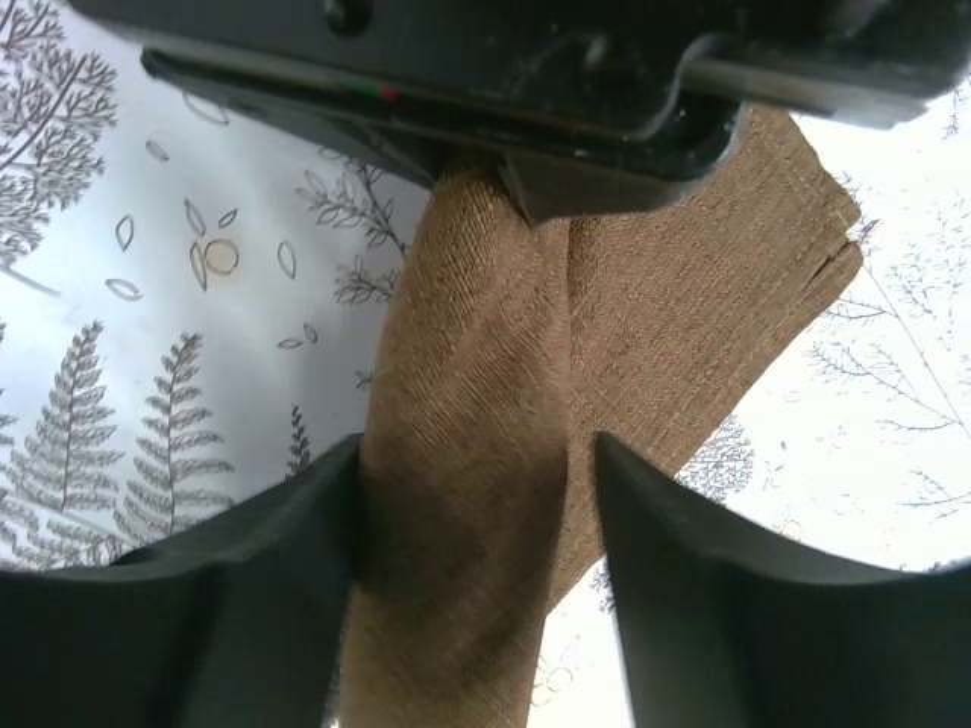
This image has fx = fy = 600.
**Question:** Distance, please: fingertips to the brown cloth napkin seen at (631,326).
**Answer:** 0.057 metres

